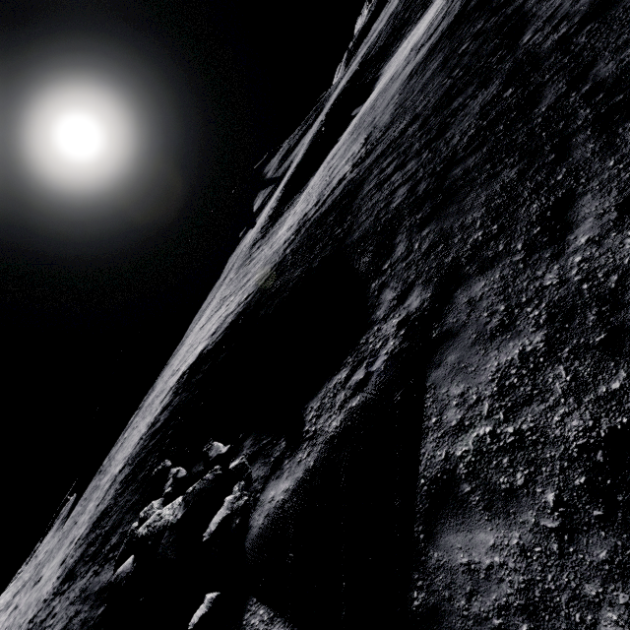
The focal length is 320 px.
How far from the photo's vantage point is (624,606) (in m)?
2.85

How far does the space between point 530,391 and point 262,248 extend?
2242 centimetres

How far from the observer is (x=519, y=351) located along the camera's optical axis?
478 centimetres

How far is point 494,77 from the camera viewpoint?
9.53m

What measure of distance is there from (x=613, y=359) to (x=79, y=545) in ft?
61.7

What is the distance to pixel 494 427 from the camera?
14.7 ft

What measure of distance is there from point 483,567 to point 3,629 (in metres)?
29.9

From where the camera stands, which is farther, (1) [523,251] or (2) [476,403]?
(1) [523,251]

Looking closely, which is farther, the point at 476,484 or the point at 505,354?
the point at 505,354

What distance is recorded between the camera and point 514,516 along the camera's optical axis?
12.4ft

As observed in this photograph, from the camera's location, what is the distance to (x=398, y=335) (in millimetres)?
7020

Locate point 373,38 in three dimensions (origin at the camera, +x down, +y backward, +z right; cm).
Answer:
(-4440, -5066, 942)

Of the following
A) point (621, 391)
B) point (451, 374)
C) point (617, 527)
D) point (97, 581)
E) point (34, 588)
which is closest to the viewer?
point (617, 527)

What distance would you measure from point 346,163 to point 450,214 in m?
11.6

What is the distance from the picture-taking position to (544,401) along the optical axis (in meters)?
4.17

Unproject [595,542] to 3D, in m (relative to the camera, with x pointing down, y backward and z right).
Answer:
(2.30, -3.18, 2.83)

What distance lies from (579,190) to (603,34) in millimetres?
4499

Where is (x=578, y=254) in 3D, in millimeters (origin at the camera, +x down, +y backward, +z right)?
(-934, -4859, 4062)

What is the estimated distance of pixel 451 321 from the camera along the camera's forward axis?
20.0ft

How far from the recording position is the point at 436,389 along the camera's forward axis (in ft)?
18.2

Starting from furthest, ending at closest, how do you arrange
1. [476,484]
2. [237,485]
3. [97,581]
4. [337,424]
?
[97,581] → [237,485] → [337,424] → [476,484]

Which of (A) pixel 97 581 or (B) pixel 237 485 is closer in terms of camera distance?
(B) pixel 237 485

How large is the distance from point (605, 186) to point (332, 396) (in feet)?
20.9
